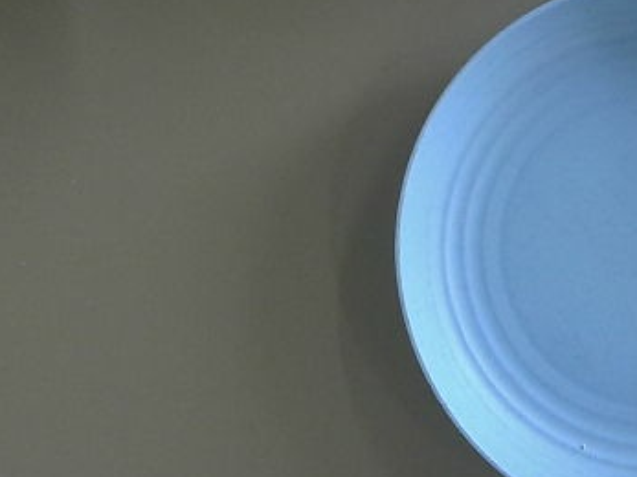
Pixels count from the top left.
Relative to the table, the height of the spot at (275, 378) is 0 cm.
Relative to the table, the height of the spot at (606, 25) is 2 cm.
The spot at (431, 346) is 2 cm above the table.
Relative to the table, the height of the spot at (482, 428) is 2 cm.
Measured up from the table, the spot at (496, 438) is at 2 cm.
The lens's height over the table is 36 cm.
